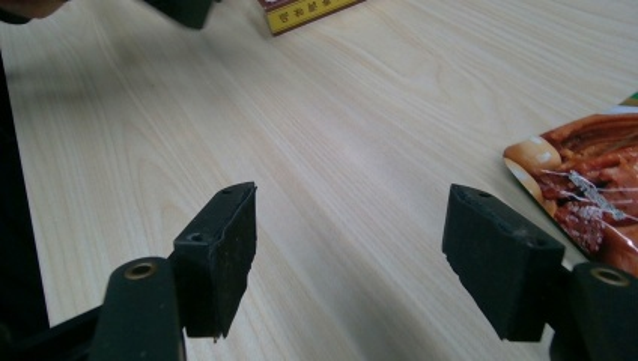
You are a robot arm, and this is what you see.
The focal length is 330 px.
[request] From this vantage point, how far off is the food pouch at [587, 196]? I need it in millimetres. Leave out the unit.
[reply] 139
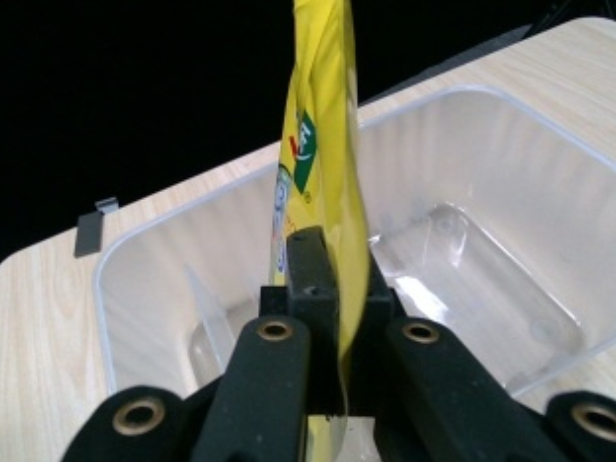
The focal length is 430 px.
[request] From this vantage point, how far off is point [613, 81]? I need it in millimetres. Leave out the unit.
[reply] 371
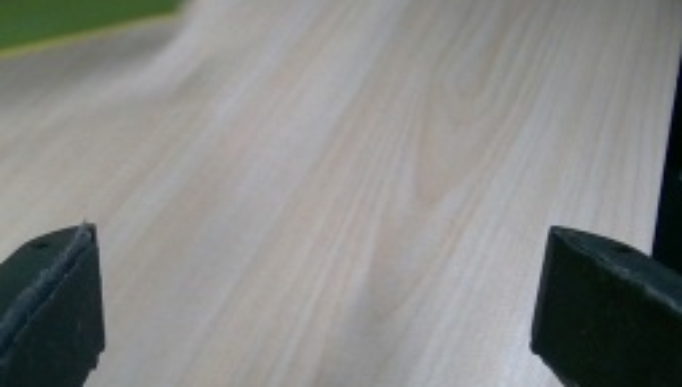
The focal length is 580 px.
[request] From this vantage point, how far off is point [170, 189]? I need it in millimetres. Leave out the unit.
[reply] 171
